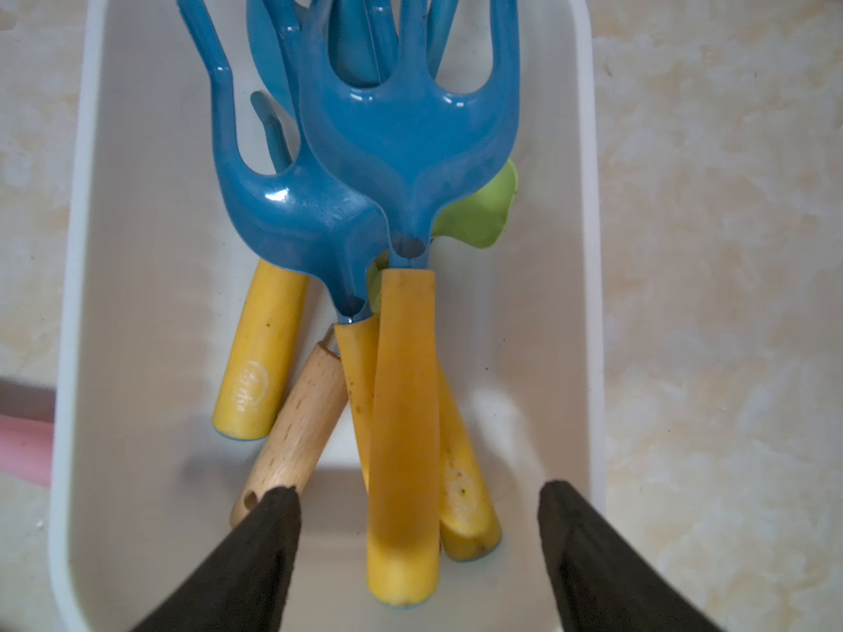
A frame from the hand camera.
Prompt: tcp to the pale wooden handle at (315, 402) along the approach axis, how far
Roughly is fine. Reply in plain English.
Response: 5 cm forward.

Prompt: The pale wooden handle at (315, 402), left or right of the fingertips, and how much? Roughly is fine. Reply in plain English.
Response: For the pale wooden handle at (315, 402): 4 cm left.

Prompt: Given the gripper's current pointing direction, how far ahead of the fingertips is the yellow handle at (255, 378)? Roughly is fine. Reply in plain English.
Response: Roughly 5 cm.

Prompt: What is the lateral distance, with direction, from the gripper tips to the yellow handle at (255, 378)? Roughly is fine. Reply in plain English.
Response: Best guess: 6 cm left.

